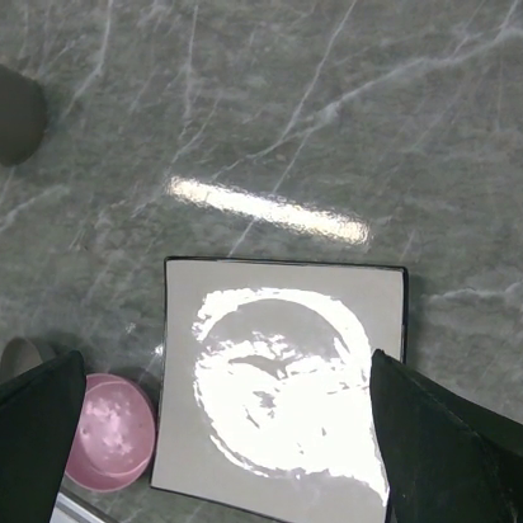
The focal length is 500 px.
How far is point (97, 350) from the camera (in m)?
0.520
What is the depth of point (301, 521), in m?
0.403
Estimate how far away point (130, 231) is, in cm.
50.3
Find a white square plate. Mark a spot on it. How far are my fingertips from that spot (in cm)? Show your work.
Where the fingertips would meet: pixel (224, 364), depth ≈ 14.9 cm
White square plate: pixel (267, 434), depth ≈ 42.1 cm
Ahead = object depth - fingertip depth = 42.1 - 14.9 = 27.2 cm
Right of the fingertips ≈ 2.7 cm
Down from the fingertips ≈ 9.4 cm
Total distance = √(ahead² + right² + down²) = √(27.2² + 2.7² + 9.4²) = 28.9 cm
